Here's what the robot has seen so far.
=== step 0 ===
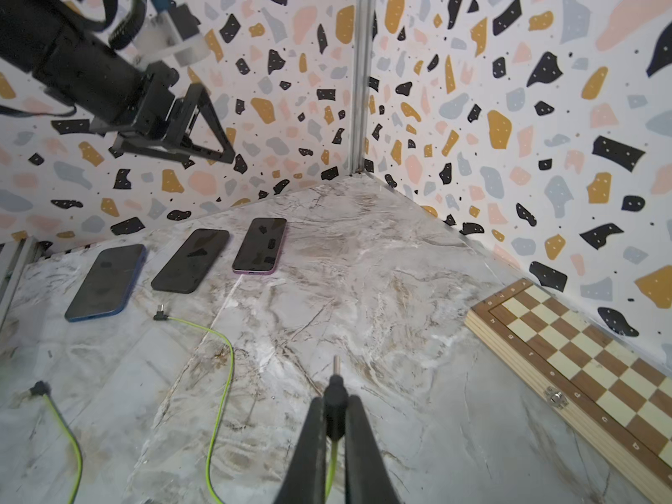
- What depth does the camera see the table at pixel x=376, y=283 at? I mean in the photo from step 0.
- about 45.5 cm
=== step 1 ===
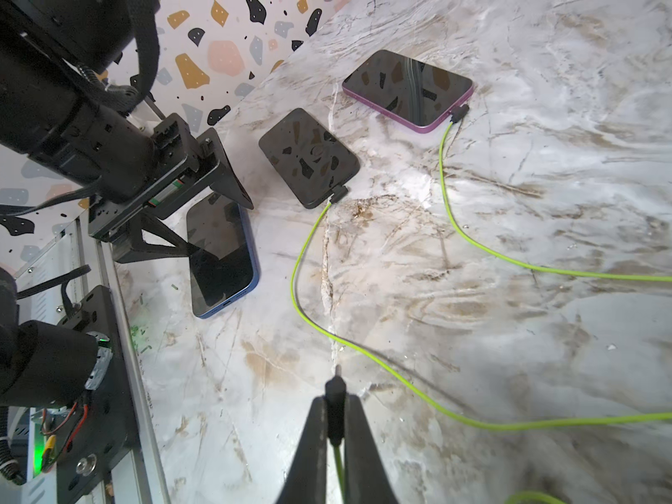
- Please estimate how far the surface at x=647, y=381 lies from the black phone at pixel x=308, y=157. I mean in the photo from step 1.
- about 29.6 cm
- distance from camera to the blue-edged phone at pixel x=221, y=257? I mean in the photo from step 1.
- about 29.0 cm
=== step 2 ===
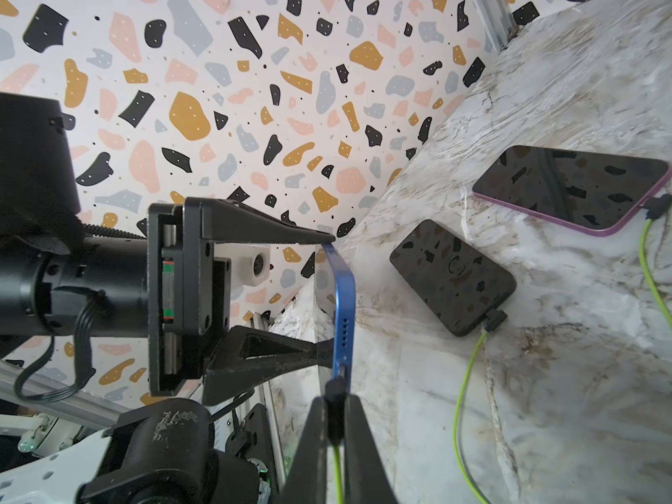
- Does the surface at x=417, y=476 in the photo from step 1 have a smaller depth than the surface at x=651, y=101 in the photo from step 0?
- yes
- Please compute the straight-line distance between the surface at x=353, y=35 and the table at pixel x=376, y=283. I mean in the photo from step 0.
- about 54.7 cm
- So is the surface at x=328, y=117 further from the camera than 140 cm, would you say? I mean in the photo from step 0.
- no
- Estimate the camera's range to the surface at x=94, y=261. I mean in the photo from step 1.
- about 38.8 cm
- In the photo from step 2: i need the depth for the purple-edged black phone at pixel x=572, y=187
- about 25.1 cm
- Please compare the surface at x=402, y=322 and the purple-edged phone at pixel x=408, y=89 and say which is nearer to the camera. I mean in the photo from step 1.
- the surface at x=402, y=322
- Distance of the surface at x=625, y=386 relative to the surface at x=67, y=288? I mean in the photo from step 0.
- about 74.3 cm
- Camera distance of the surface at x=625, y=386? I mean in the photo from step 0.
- about 30.3 cm
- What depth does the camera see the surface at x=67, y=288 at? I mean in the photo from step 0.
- about 43.7 cm
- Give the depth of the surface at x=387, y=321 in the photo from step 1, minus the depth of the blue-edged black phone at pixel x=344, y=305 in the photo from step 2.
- 10.0 cm
